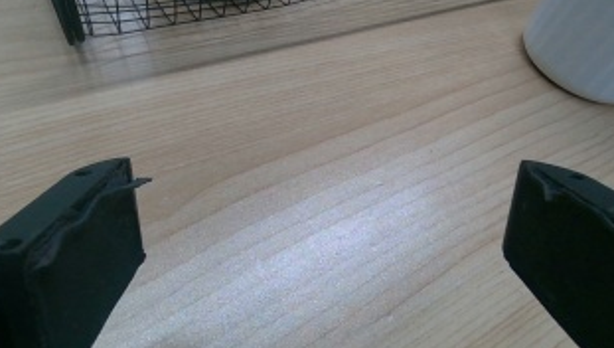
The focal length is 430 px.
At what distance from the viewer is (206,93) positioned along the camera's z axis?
0.20 m

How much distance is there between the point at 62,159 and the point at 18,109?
3.3cm

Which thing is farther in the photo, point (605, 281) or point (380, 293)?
point (380, 293)

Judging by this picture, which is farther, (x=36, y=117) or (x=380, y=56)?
(x=380, y=56)

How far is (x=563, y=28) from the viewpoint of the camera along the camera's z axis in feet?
0.78

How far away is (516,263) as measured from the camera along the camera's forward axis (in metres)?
0.10

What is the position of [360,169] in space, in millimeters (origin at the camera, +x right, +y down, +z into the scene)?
(23, -2, 190)

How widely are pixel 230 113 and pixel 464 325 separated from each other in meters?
0.13

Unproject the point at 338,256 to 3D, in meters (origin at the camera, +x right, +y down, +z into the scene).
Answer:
(0.012, 0.031, 0.163)

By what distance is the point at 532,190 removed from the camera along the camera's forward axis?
92 mm

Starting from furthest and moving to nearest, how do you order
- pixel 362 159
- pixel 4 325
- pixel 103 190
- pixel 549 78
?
1. pixel 549 78
2. pixel 362 159
3. pixel 103 190
4. pixel 4 325

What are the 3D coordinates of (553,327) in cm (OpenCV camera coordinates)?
(9.4, 5.8, 16.2)

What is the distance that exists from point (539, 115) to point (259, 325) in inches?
7.46

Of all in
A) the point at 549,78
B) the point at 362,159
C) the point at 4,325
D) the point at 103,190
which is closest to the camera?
the point at 4,325

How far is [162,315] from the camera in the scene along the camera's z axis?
138 mm

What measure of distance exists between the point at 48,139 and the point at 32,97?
2.5cm

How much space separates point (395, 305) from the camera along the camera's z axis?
15.6cm

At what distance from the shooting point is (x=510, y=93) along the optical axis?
242 mm

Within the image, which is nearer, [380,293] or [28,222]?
[28,222]

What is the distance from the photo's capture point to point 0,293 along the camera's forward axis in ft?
0.20

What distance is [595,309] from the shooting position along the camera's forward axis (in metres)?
0.08

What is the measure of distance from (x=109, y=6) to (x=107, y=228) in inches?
7.09

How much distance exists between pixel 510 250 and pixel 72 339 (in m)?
0.09
